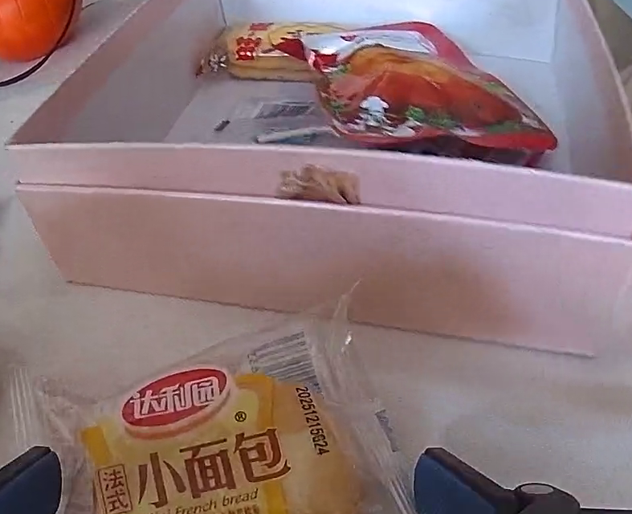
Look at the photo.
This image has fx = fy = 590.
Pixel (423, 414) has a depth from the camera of 0.17 m.
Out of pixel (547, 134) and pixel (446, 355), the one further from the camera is pixel (547, 134).
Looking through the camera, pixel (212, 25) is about 0.32 m away.
